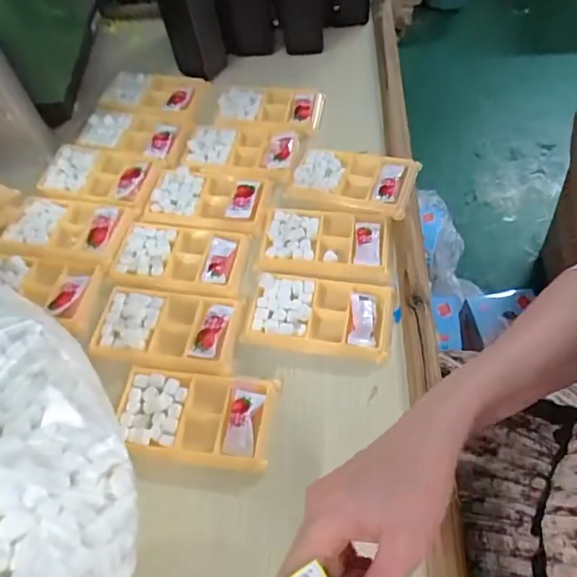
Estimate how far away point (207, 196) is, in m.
0.54
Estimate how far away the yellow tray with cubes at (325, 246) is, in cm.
51.5
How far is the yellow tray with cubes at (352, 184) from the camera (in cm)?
54.7
